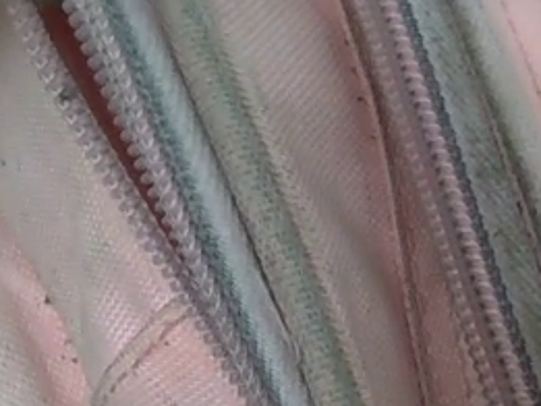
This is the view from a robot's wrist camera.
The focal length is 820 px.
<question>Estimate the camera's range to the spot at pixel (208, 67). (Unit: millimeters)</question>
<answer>95</answer>
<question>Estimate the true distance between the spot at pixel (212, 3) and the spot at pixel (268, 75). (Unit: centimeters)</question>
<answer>1.0</answer>
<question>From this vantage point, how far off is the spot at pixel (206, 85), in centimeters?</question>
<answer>9.5</answer>
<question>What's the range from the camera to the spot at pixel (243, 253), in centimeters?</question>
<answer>8.9</answer>
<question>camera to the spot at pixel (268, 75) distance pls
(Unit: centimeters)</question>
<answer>9.8</answer>
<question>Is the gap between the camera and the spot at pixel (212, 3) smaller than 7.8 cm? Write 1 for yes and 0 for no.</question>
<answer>0</answer>
